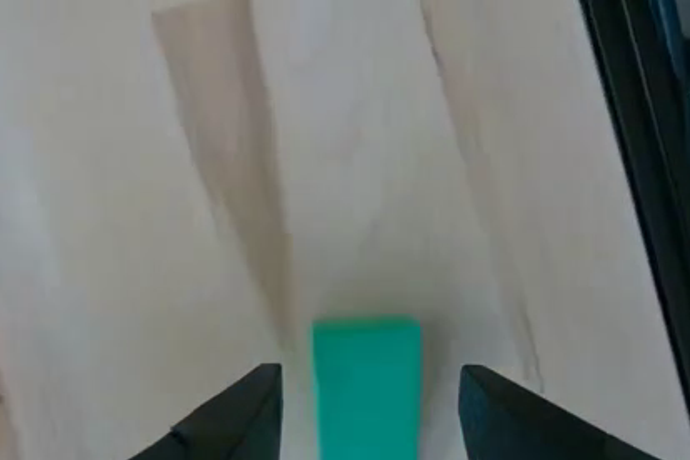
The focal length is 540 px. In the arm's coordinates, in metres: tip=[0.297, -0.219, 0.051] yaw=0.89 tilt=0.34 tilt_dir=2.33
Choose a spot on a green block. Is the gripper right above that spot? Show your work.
Green block: at (367, 444)
Where the gripper would land: (359, 364)
Offset right in the picture ≈ 0.002 m
Offset up in the picture ≈ -0.024 m
Picture right, in the arm's axes = (cos(yaw), sin(yaw)) = (cos(0.89), sin(0.89)) = (0.629, 0.777)
Picture up, in the arm's axes = (-sin(yaw), cos(yaw)) = (-0.777, 0.629)
Move = offset right × picture right + offset up × picture up = 0.002 × (0.629, 0.777) + (-0.024) × (-0.777, 0.629) = (0.020, -0.014) m
Goal = tip + move = (0.297, -0.219) + (0.020, -0.014) = (0.317, -0.233) m
Length of the move = √(0.020² + (-0.014)²) = 0.024 m
Lined up (within 0.02 m)? 0.024 ≥ 0.02, so no
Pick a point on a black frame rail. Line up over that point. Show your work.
Black frame rail: at (652, 210)
Where the gripper would land: (359, 364)
Offset right in the picture ≈ 0.101 m
Offset up in the picture ≈ 0.047 m
Picture right, in the arm's axes = (cos(yaw), sin(yaw)) = (cos(0.89), sin(0.89)) = (0.629, 0.777)
Picture up, in the arm's axes = (-sin(yaw), cos(yaw)) = (-0.777, 0.629)
Move = offset right × picture right + offset up × picture up = 0.101 × (0.629, 0.777) + 0.047 × (-0.777, 0.629) = (0.027, 0.108) m
Goal = tip + move = (0.297, -0.219) + (0.027, 0.108) = (0.324, -0.111) m
Length of the move = √(0.027² + 0.108²) = 0.111 m
Lined up before the move (within 0.02 m)? 0.111 ≥ 0.02, so no
